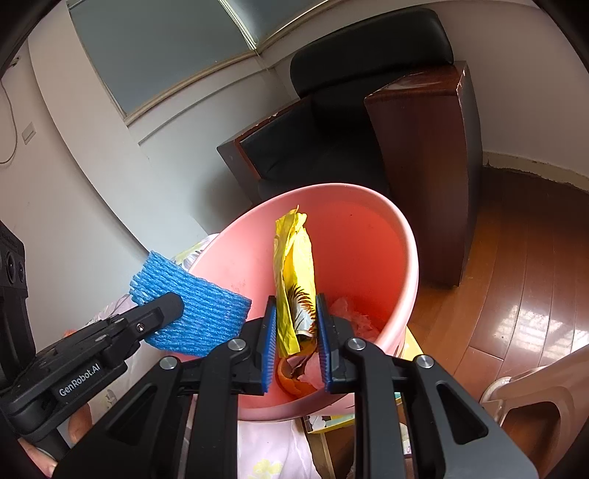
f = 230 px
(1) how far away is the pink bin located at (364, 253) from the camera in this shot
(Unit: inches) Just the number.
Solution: 9.2
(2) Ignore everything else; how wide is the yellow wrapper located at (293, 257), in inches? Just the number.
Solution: 0.8
